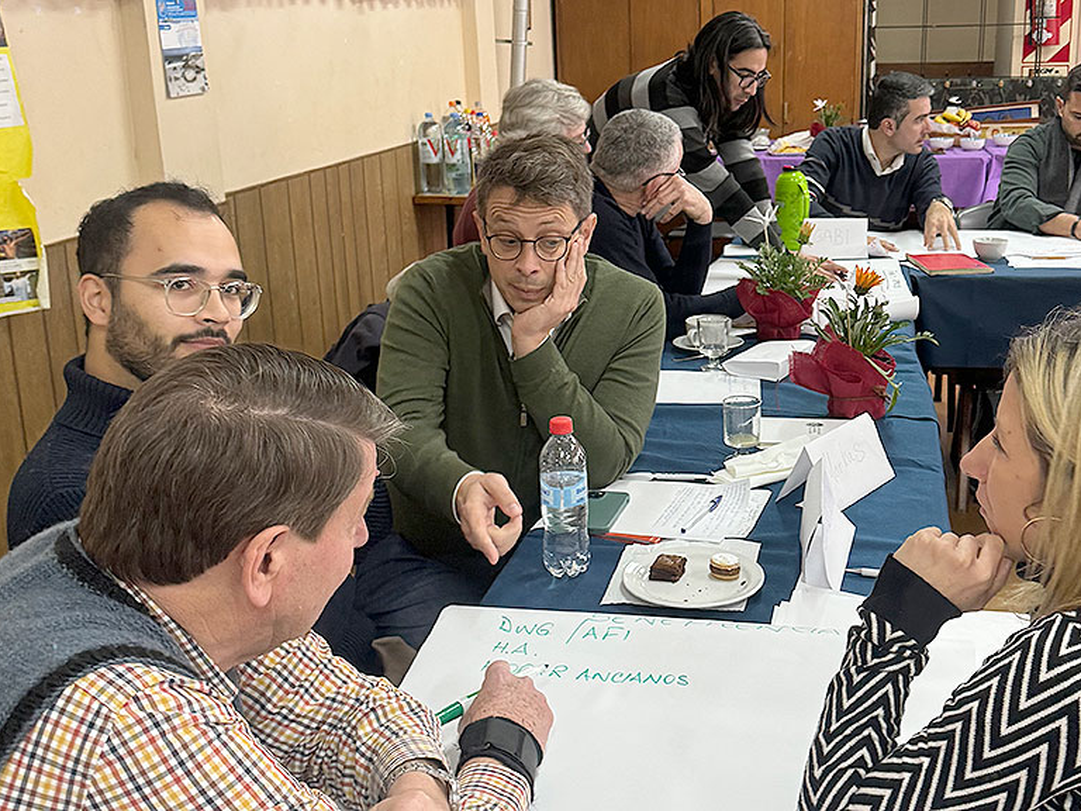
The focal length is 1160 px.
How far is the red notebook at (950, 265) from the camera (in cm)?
408.2
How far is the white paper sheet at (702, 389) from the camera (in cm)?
263.7
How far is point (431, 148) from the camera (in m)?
5.48
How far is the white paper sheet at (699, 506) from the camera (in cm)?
196.4
